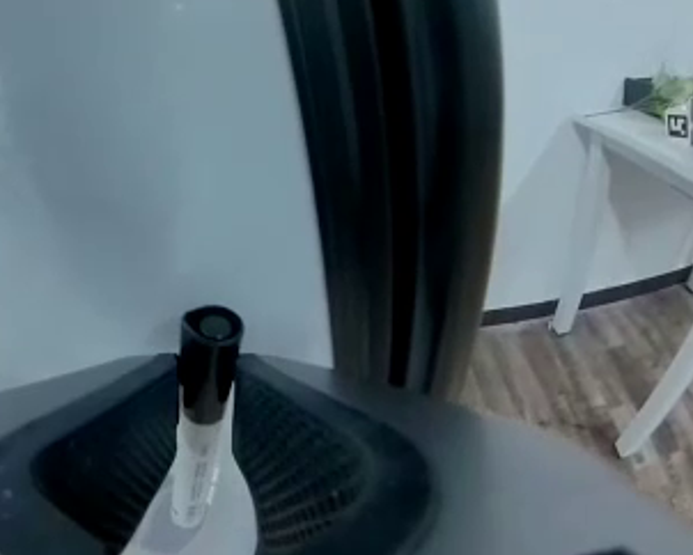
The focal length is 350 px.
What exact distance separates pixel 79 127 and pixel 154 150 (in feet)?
0.078

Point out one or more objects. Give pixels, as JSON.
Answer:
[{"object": "marker", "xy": [196, 466]}]

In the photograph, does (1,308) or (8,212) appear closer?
(8,212)

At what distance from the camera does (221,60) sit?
0.063m

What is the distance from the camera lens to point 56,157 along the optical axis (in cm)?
7.0

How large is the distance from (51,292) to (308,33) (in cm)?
12.9

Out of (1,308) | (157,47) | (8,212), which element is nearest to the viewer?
(157,47)

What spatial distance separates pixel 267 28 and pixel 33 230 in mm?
102

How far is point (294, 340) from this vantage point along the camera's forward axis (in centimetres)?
11.7

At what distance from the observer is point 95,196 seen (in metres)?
0.079

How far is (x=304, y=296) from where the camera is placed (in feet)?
0.347

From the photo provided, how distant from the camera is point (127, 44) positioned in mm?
56

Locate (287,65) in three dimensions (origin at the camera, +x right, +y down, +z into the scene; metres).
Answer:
(-0.010, -0.045, 0.065)

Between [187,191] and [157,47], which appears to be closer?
[157,47]

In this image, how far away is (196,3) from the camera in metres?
0.054

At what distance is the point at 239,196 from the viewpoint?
0.084 m

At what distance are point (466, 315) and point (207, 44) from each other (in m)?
0.094

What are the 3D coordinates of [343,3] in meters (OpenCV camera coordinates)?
(0.003, -0.051, 0.056)
